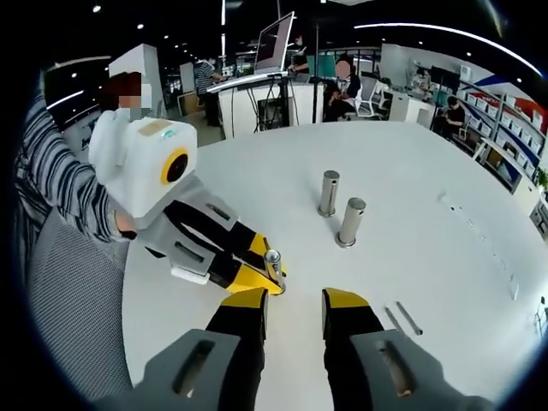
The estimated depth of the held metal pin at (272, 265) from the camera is 0.13 m.
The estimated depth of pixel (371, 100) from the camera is 1.87 m.
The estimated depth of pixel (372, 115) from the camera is 2.00 m.
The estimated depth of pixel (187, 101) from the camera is 3.54 m.
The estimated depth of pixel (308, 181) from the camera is 0.31 m.
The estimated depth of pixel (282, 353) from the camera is 0.13 m.
